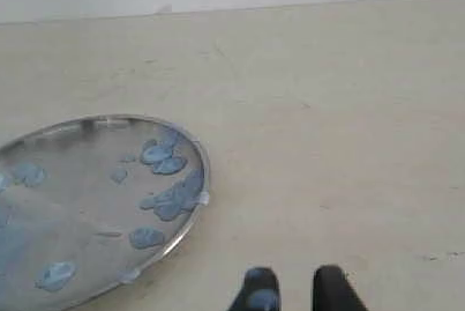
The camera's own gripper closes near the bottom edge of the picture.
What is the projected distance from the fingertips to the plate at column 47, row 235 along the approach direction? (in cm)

23.6

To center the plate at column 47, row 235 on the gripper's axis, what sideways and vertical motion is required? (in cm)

left 16.3; down 11.1

